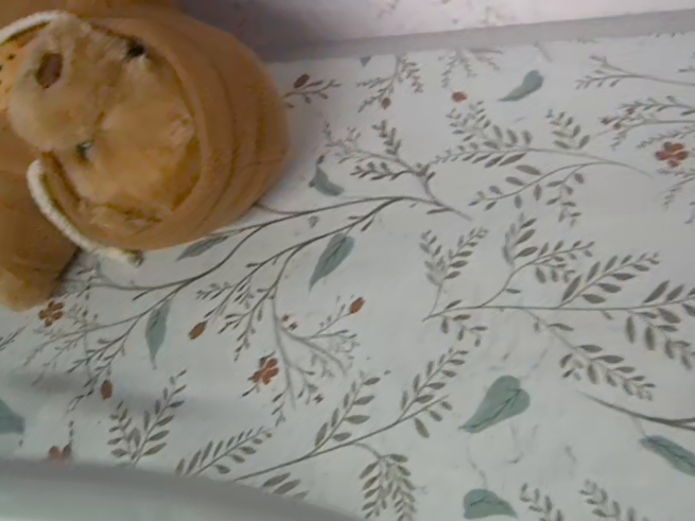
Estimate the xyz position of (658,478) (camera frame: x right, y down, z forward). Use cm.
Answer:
(12.5, 8.3, 26.9)

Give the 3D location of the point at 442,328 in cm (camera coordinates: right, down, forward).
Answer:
(4.8, 3.0, 34.0)

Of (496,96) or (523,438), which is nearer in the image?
(523,438)

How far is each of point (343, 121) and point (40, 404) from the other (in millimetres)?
207

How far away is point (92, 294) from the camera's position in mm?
440

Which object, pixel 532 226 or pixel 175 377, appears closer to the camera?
pixel 532 226

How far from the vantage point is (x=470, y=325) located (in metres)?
0.33

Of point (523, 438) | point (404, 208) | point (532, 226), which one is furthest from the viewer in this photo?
point (404, 208)

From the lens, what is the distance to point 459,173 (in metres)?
0.38

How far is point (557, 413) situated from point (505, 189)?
115mm

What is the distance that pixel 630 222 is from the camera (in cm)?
32.2

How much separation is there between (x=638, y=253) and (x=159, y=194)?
8.91 inches

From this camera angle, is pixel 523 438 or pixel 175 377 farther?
pixel 175 377

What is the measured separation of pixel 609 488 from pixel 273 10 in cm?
35.7

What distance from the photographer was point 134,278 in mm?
434

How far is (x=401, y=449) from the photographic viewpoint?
323mm

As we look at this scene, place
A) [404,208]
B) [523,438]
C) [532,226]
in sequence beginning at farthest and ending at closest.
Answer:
[404,208] > [532,226] > [523,438]

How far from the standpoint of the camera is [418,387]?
33.2 cm

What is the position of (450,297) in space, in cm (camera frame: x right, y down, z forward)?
(5.2, 1.7, 34.6)

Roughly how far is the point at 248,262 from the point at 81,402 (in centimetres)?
10.2

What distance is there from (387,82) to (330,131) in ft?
0.14

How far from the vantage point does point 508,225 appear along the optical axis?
0.35 meters

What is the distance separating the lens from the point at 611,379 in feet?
0.97
